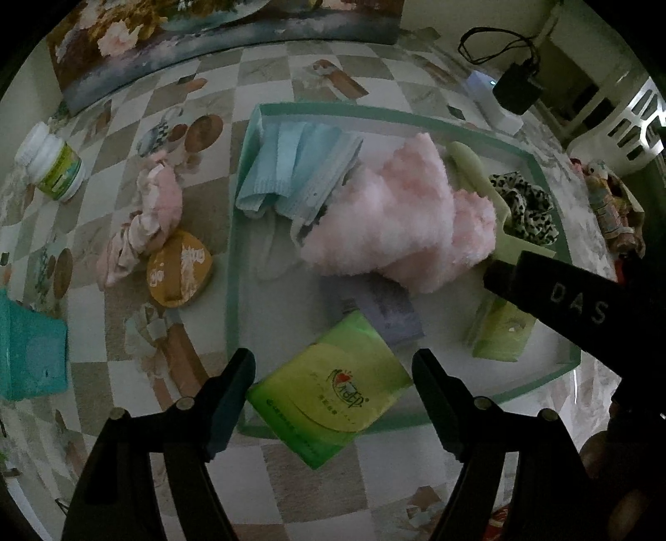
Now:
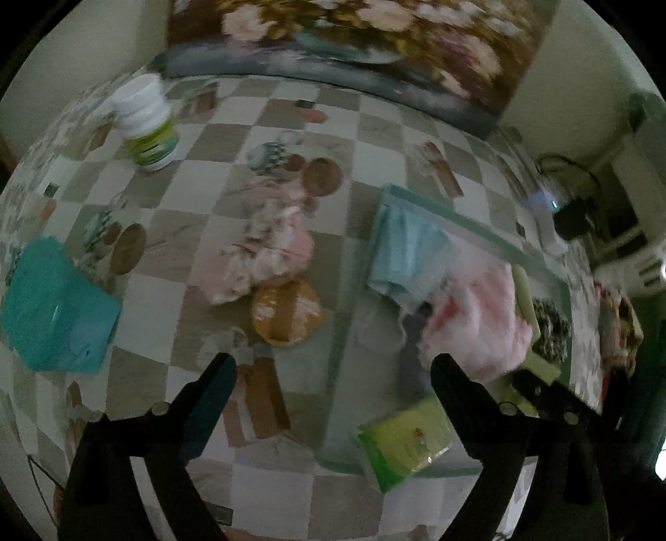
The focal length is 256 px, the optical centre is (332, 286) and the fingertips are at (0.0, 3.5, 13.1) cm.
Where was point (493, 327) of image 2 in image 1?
[415, 204]
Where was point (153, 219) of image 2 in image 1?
[74, 237]
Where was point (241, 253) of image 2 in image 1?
[122, 228]
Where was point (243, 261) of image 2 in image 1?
[122, 235]
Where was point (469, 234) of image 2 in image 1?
[373, 122]
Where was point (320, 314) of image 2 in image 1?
[205, 259]
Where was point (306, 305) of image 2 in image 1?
[191, 255]
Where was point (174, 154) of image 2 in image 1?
[81, 175]
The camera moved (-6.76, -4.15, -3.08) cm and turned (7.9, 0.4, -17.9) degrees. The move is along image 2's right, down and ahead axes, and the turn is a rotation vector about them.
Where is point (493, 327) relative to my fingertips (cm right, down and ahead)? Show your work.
Same point in image 1: (415, 204)
Lens distortion: too large to triangulate
Depth ≈ 15.6 cm
Right of the camera ≈ 11.6 cm
Down from the camera ≈ 3.0 cm
Offset = (right, down, depth) - fingertips = (11.6, 3.0, 15.6) - (0.0, 3.5, 13.1) = (11.6, -0.5, 2.5) cm
Between the fingers? no
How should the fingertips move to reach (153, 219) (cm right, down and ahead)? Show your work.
Same point in image 1: (74, 237)
Lens distortion: too large to triangulate
Depth ≈ 19.6 cm
Right of the camera ≈ -17.2 cm
Down from the camera ≈ -6.4 cm
Offset = (right, down, depth) - fingertips = (-17.2, -6.4, 19.6) - (0.0, 3.5, 13.1) = (-17.2, -9.9, 6.5) cm
Between the fingers? no
